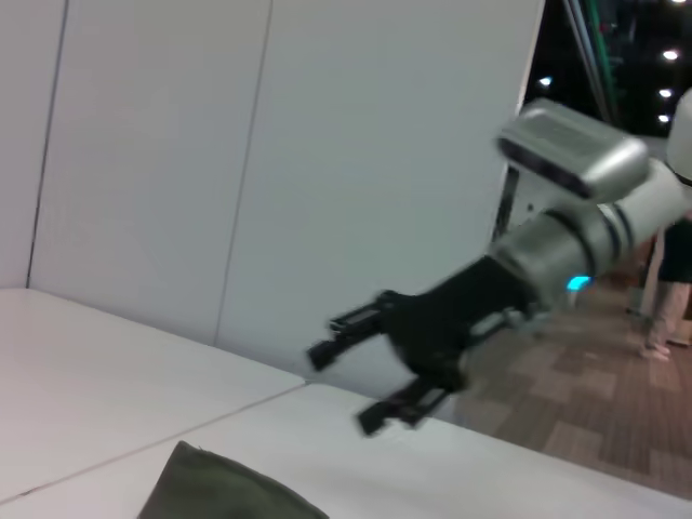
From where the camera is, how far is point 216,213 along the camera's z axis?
102.6 centimetres

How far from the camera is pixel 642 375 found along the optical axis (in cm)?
449.6

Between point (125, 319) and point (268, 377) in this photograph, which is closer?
point (268, 377)

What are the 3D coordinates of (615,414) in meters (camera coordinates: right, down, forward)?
(1.445, 0.790, 3.477)

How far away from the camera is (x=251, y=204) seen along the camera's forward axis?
1.000m

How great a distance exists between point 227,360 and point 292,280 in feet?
0.491

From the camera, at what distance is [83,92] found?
1113mm

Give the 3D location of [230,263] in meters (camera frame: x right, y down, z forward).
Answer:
(-0.168, -0.001, 1.021)

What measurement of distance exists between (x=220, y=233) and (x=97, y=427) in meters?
0.430

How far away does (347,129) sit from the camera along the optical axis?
93.1 centimetres

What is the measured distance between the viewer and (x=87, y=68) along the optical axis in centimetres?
110.8

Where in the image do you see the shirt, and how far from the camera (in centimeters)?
[222,492], 56.2 centimeters

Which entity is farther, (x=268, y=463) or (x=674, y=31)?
(x=674, y=31)

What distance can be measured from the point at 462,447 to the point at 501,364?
3.488m

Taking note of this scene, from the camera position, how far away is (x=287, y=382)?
0.900m

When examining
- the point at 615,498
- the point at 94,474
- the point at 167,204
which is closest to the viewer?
the point at 94,474

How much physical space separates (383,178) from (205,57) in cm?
34.8

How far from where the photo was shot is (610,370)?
14.838 feet
